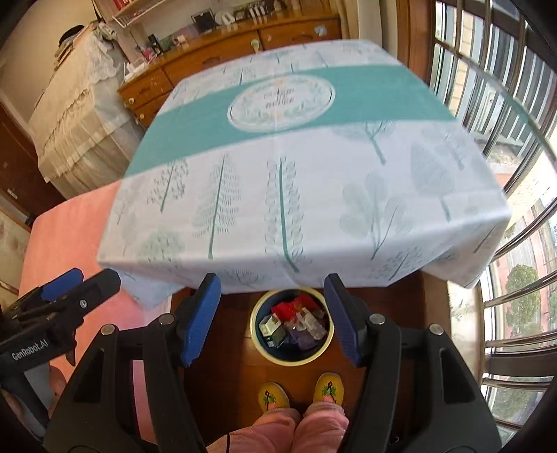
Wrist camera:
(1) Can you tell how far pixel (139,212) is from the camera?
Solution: The depth is 12.4 inches.
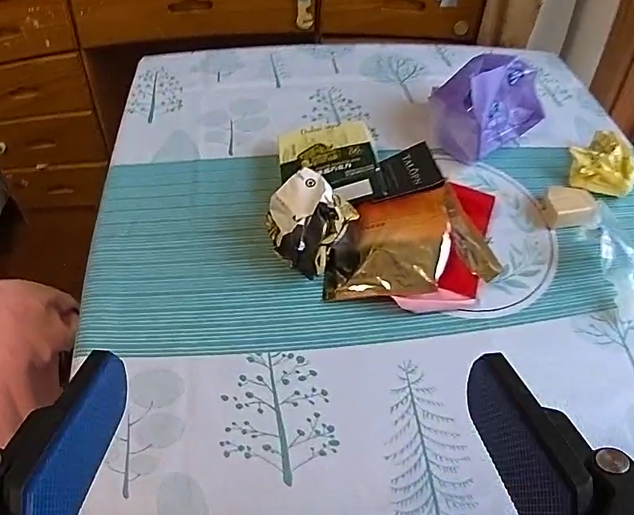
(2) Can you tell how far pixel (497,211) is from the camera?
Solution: The depth is 18.9 inches.
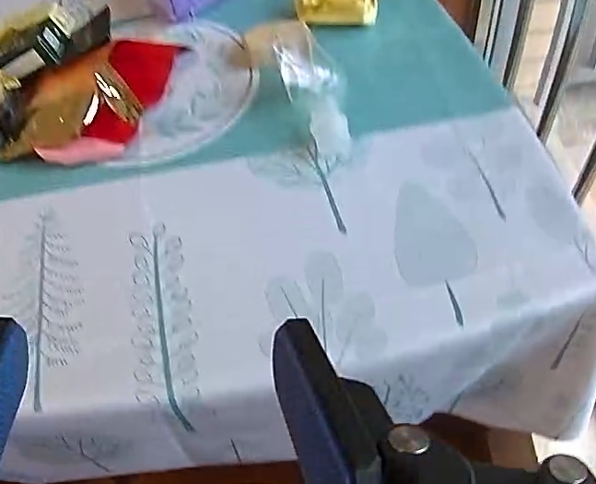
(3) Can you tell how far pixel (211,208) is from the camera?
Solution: The depth is 16.0 inches.
